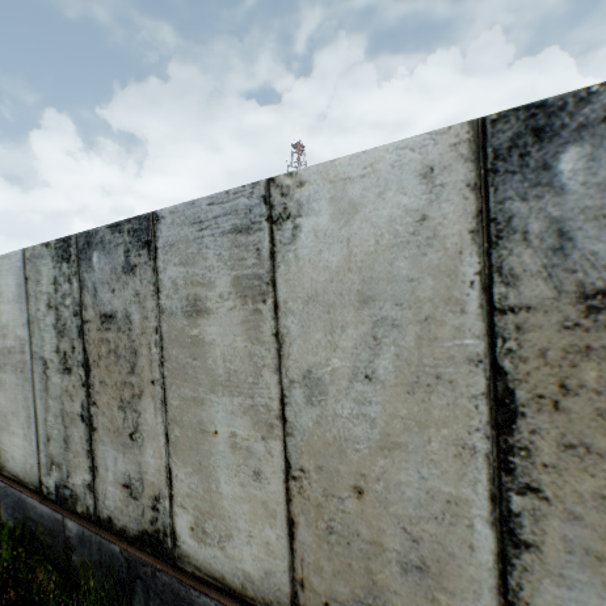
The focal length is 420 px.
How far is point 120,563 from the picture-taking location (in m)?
3.78

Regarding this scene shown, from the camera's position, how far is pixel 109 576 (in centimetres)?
372

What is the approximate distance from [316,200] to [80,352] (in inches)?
119

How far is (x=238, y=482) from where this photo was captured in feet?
9.68

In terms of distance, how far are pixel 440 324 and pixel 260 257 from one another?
1.21 m

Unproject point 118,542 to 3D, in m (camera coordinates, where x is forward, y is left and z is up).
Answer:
(3.80, 1.75, -2.27)

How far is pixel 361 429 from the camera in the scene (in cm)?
241

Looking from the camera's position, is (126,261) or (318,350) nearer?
(318,350)

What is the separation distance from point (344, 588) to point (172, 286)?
237cm

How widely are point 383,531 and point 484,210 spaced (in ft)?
5.82

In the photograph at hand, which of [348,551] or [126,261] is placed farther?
[126,261]

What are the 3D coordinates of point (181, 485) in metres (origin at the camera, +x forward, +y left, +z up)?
(3.30, 0.99, -1.48)

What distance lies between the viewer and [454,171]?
6.86 feet

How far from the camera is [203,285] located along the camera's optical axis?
10.1ft

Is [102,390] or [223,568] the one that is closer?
[223,568]

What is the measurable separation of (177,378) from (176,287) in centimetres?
72

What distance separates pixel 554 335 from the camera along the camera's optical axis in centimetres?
190

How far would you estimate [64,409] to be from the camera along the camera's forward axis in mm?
4320

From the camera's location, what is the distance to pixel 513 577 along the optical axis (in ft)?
6.60

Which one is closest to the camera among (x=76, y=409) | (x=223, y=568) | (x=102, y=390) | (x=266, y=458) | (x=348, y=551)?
(x=348, y=551)

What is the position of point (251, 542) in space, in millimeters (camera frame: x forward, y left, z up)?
(2903, 373, -1688)

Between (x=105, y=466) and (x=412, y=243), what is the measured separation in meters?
3.56

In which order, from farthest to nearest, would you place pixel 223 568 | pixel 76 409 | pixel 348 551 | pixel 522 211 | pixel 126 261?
pixel 76 409 > pixel 126 261 > pixel 223 568 > pixel 348 551 > pixel 522 211
